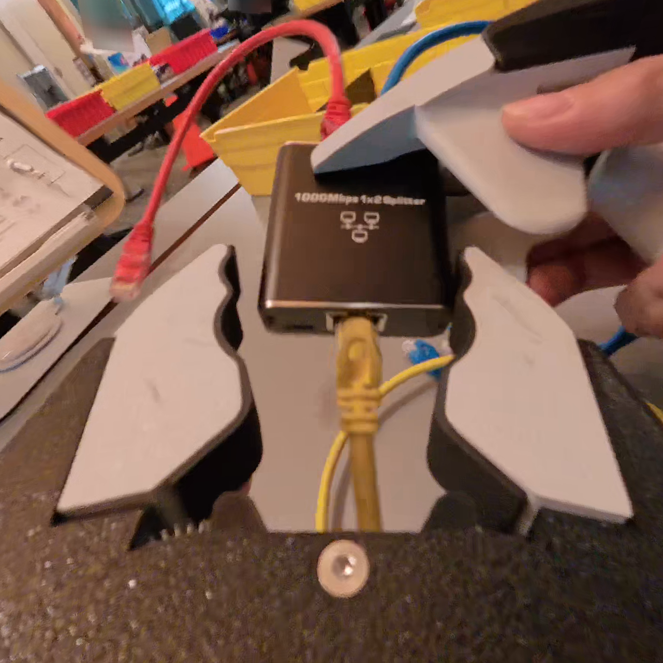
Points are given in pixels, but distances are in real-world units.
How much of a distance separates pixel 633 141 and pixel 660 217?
30 mm

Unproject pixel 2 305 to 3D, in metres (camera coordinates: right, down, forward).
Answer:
(-0.305, -0.028, 0.400)

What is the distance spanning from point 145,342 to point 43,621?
4.9cm

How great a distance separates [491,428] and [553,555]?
1.9 centimetres

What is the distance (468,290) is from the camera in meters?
0.10

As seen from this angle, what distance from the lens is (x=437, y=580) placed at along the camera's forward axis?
0.05 metres

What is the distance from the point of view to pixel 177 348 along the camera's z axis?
3.46 inches

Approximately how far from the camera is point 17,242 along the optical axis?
0.41 m

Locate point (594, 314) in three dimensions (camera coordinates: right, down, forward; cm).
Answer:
(15.8, -1.2, 24.4)

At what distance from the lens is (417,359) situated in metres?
0.27

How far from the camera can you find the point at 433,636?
48 millimetres

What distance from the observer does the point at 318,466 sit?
255 millimetres

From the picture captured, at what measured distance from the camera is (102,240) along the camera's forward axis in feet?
6.73

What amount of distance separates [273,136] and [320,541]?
476 millimetres

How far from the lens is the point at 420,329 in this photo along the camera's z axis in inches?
4.53

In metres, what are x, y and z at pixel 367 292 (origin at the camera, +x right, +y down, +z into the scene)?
(0.010, -0.011, 0.108)
